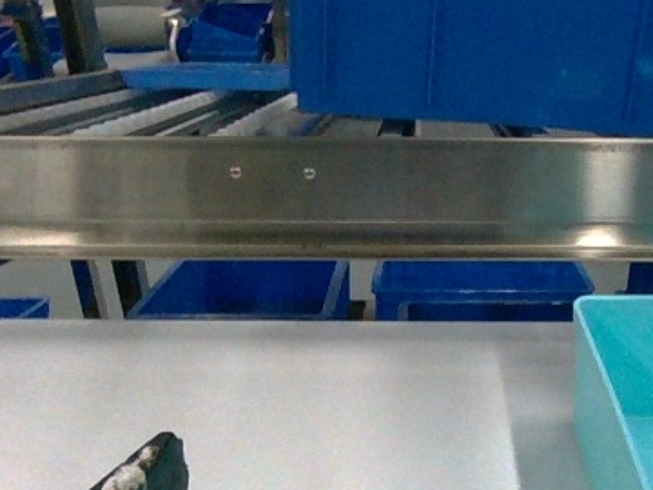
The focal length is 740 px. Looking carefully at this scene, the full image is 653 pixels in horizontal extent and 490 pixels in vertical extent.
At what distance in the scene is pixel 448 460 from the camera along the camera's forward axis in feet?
1.601

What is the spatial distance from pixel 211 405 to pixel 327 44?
34.9 centimetres

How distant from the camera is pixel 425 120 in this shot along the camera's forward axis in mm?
718

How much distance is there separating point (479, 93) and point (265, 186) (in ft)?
0.789

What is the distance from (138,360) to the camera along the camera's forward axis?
0.632 metres

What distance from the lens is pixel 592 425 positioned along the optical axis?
17.13 inches

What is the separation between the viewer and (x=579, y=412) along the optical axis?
1.567ft

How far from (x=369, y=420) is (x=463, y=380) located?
0.086 metres

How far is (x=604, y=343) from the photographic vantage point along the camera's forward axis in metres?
0.480

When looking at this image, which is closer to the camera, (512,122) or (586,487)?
(586,487)

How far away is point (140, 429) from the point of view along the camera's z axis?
0.550 metres

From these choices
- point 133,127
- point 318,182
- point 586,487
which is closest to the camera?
point 586,487

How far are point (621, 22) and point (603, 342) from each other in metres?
0.328

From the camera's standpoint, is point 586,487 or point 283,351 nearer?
point 586,487

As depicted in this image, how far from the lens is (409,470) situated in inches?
19.00

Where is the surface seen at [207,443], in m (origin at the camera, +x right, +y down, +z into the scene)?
(-0.083, 0.141, 0.528)

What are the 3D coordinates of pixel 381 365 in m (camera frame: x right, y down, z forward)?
(0.046, 0.099, 0.596)

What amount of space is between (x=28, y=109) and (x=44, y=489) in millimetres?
686

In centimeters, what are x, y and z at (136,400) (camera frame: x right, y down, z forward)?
(-14.3, 12.0, 58.4)

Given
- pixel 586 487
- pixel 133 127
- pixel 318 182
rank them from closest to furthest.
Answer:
pixel 586 487
pixel 318 182
pixel 133 127

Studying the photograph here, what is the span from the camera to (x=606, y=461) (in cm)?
39.7

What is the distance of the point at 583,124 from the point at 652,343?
0.284 meters

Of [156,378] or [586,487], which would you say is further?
[156,378]
